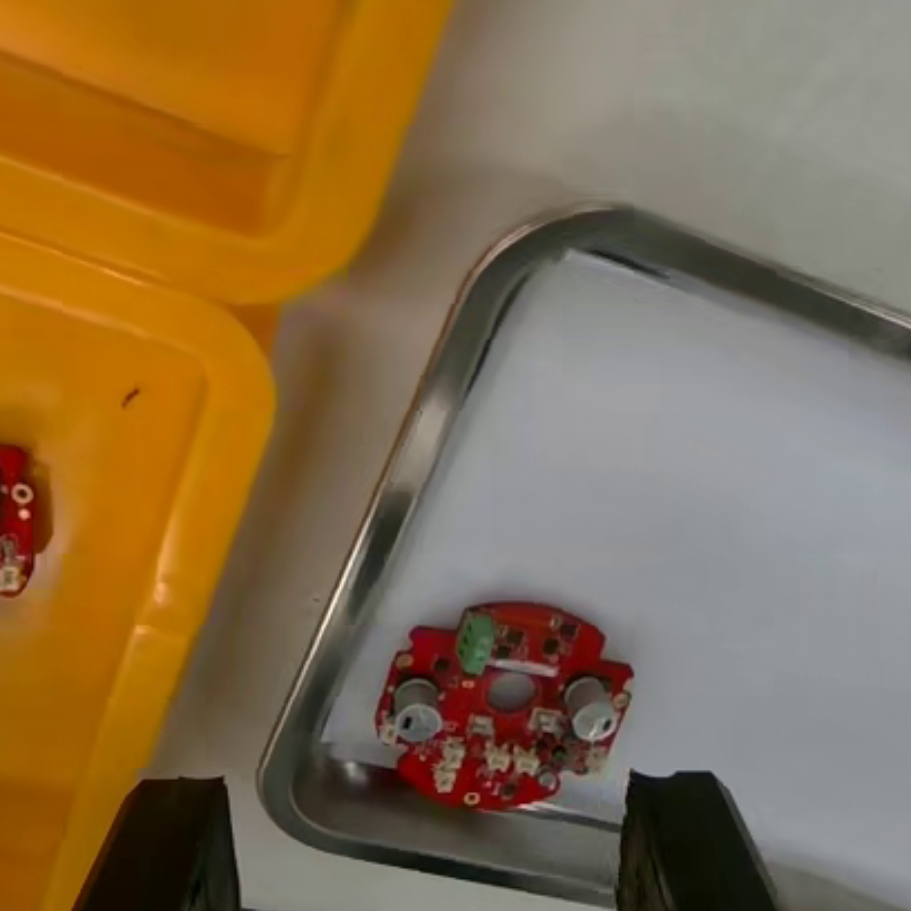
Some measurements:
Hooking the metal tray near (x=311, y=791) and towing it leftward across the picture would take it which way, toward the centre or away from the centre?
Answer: away from the centre
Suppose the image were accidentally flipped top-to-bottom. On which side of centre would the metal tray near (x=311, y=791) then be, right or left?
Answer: left
